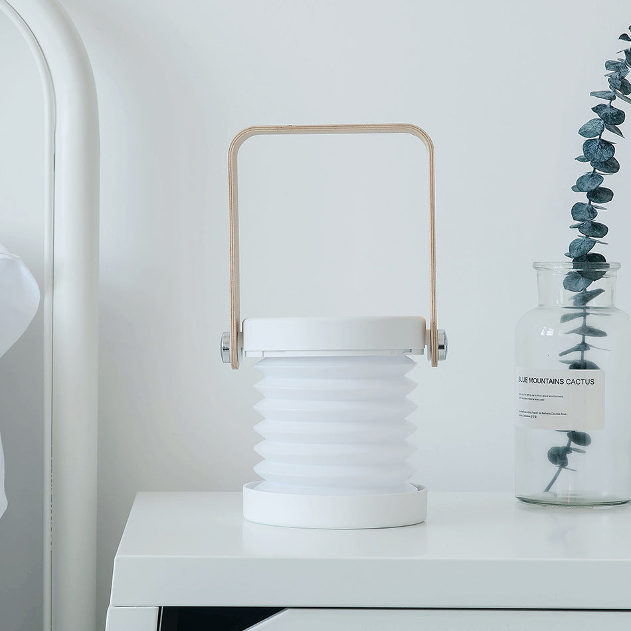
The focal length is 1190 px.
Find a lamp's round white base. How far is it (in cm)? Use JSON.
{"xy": [335, 509], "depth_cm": 69.0}
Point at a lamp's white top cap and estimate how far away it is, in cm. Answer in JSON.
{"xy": [332, 336], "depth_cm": 68.9}
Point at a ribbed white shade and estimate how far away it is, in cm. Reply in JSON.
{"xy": [335, 426], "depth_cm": 70.6}
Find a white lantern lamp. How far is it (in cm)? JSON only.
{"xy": [331, 396], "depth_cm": 70.8}
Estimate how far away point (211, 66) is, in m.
0.898
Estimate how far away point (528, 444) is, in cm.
78.4
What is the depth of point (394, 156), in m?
0.900
